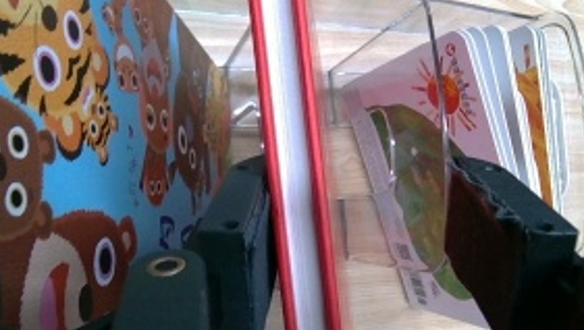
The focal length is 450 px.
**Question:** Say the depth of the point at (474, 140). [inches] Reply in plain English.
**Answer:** From the viewpoint of this photo, the point at (474, 140) is 9.2 in away.

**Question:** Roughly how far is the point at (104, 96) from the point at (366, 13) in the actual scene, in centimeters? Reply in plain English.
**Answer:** A straight line from the point at (104, 96) to the point at (366, 13) would be 16.7 cm long.

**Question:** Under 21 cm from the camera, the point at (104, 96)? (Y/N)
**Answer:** Y

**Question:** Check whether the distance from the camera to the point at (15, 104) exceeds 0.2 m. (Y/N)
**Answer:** N

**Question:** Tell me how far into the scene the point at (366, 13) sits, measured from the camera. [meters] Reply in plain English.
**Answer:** From the lens, the point at (366, 13) is about 0.244 m away.

